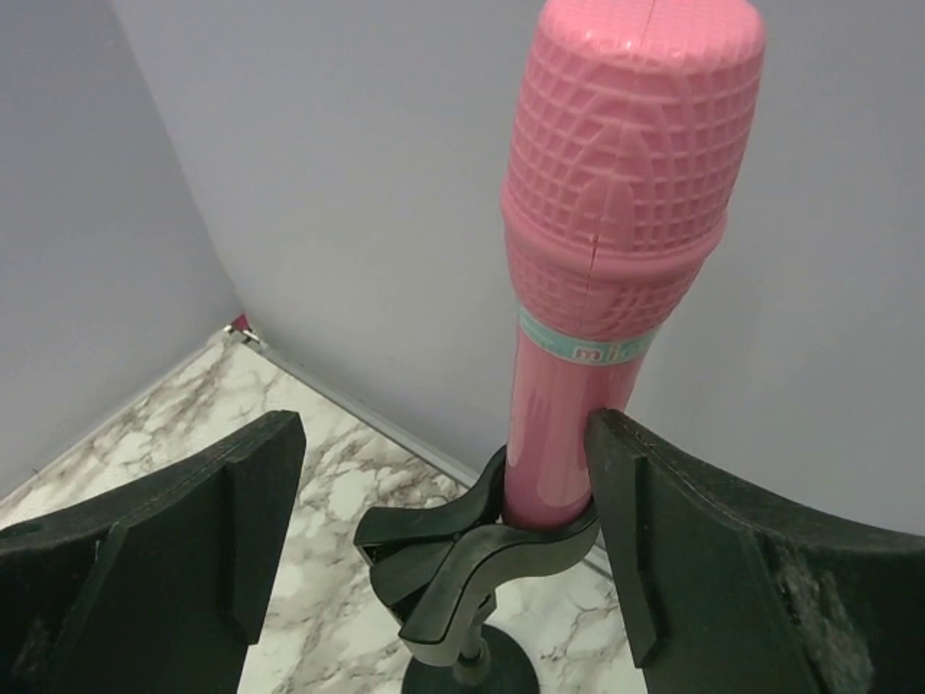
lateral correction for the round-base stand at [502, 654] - right
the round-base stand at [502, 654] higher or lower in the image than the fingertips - lower
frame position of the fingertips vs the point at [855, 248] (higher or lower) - lower
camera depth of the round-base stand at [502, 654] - 45.2 cm
